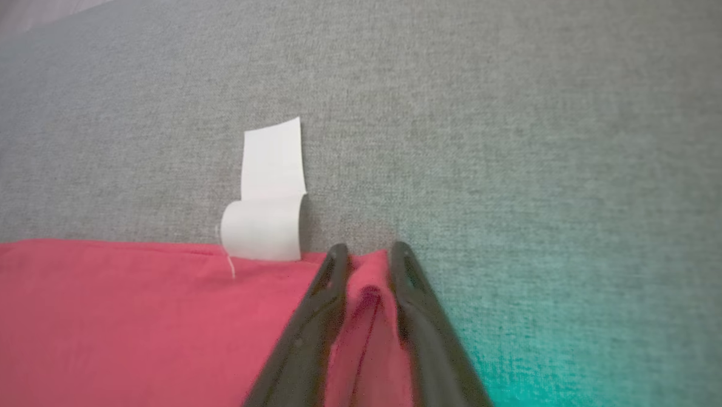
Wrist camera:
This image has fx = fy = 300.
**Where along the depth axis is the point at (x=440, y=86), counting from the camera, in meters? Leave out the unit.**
0.125

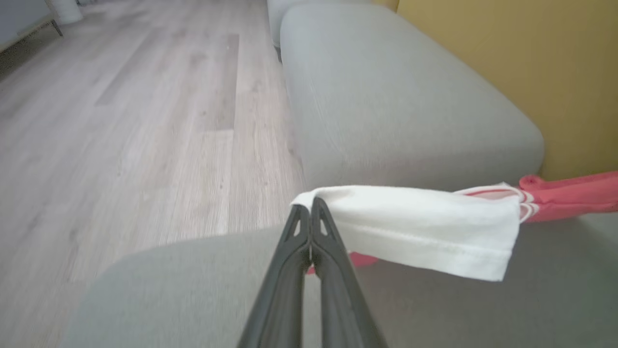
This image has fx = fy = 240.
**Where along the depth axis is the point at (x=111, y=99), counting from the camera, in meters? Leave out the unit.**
1.204

